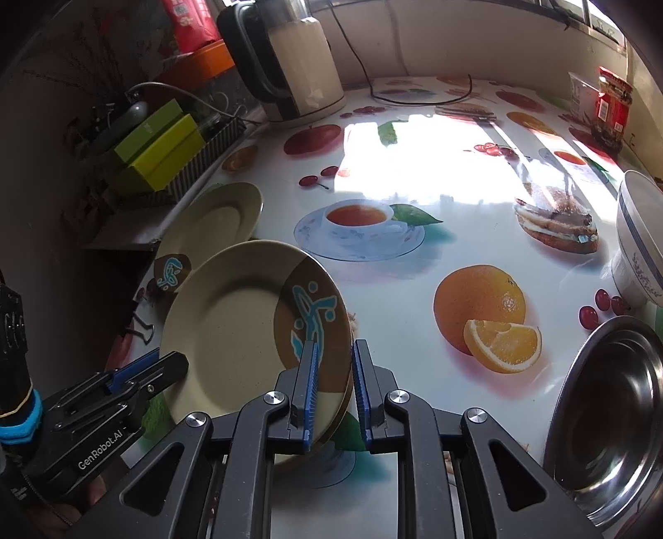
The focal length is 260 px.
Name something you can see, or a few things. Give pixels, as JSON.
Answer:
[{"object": "red jar", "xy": [613, 110]}]

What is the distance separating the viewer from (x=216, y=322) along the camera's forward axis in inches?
6.45

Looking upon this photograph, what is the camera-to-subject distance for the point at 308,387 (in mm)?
86

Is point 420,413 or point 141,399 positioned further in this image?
point 141,399

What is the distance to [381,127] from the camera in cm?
28.2

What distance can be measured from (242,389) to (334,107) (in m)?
0.406

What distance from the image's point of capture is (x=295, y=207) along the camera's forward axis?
239mm

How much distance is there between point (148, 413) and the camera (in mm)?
169

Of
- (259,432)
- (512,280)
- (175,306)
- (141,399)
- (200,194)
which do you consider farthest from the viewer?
(200,194)

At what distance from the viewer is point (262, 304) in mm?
158

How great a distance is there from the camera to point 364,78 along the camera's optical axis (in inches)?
16.87

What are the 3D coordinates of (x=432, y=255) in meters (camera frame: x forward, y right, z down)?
(0.170, 0.072, -0.019)

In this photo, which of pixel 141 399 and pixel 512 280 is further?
pixel 512 280

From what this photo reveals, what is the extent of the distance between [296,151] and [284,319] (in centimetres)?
25.0

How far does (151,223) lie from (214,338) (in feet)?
1.076

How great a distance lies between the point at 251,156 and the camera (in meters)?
0.337

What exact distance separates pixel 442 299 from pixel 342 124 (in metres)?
0.291

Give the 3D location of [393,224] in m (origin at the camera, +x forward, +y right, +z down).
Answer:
(0.195, 0.050, -0.045)
